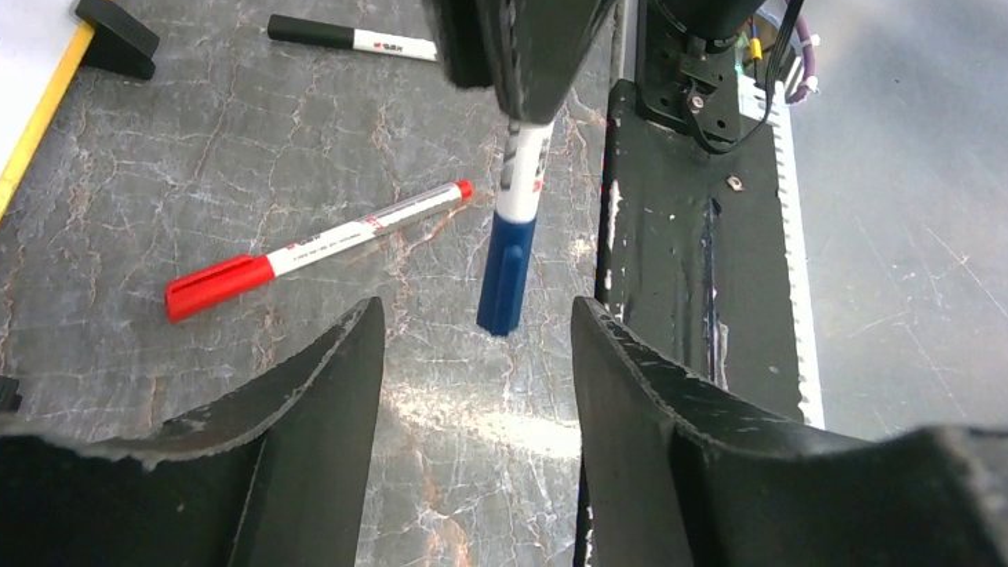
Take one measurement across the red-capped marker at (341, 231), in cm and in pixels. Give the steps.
Physical size: about 14.0 cm
Opposite edges: (166, 305), (466, 180)
Size in pixels = sqrt((466 - 166)^2 + (305 - 180)^2) = 325 px
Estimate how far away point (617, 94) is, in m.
0.364
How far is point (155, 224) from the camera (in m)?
0.242
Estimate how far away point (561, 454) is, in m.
0.255
